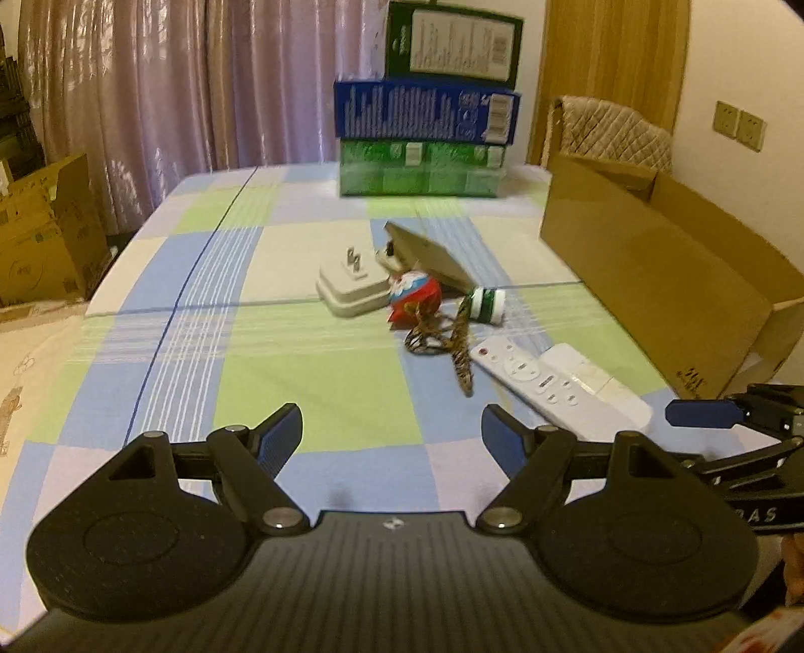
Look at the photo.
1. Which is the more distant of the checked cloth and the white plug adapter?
the white plug adapter
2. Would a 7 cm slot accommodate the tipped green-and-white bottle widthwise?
yep
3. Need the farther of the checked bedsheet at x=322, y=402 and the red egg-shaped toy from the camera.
the red egg-shaped toy
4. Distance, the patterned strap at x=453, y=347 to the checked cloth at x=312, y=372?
11.8 cm
